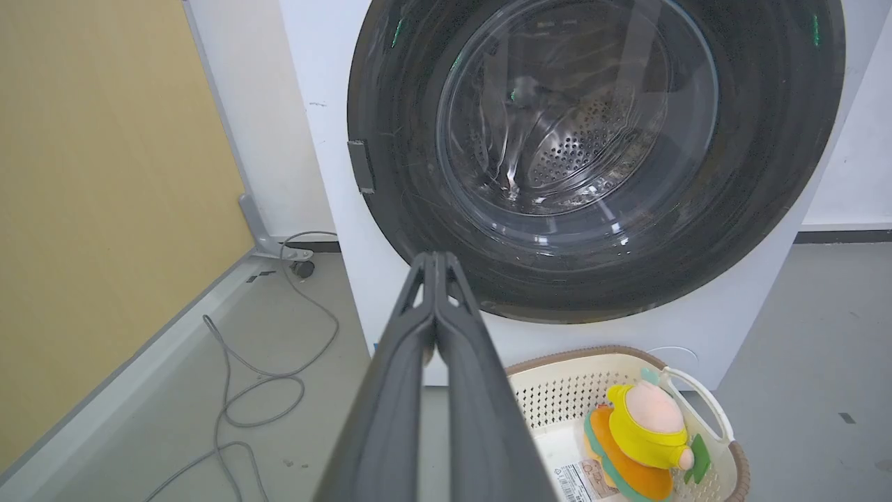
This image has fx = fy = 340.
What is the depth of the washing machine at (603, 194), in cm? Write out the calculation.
Real span ≈ 60.1 cm
Opposite edges: (327, 194), (812, 194)
Span in pixels = 812 − 327 = 485 px
Depth = focal length × real span / span in pixels = 340 × 60.1 / 485 = 42.1 cm
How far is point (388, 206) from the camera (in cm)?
42.4
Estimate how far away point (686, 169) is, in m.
0.401
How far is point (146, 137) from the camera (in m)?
0.742
